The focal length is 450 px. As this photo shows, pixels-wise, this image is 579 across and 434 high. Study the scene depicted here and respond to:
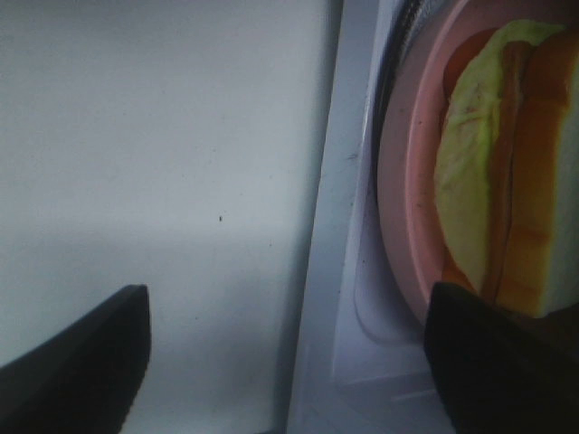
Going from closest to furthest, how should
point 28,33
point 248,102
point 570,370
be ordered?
point 570,370
point 28,33
point 248,102

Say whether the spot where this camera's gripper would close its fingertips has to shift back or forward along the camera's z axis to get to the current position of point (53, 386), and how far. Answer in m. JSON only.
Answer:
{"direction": "back", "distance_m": 0.048}

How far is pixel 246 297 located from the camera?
0.238 m

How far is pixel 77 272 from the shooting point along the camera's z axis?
0.194m

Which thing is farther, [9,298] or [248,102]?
[248,102]

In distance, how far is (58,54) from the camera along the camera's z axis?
0.607 ft

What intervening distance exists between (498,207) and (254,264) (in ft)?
0.412

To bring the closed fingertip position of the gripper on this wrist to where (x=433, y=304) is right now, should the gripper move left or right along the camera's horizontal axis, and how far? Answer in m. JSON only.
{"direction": "right", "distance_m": 0.038}

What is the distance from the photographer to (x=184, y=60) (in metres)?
0.211

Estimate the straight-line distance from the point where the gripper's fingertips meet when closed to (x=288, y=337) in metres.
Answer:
0.142

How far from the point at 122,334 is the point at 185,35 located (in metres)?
0.152

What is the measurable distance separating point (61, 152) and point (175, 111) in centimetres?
5.1

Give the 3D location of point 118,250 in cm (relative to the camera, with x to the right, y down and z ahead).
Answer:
(-7.6, 2.3, 20.2)

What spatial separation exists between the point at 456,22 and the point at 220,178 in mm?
141

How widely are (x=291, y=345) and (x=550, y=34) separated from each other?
0.710 feet

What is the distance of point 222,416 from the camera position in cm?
23.7

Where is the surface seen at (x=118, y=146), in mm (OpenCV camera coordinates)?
(-75, -23, 199)

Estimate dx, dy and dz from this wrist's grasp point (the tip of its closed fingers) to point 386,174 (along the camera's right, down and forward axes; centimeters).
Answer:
(4.1, -4.2, 7.0)

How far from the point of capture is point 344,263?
209mm

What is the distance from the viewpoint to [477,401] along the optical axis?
0.097 meters

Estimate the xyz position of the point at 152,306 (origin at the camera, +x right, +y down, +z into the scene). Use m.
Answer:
(-0.064, 0.050, 0.213)

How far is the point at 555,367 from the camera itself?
7.9 centimetres

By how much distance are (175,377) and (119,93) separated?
136mm

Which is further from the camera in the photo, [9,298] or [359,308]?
[359,308]

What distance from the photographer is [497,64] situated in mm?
224

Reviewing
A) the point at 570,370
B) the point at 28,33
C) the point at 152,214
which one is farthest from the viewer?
the point at 152,214

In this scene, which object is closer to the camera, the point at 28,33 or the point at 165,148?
the point at 28,33
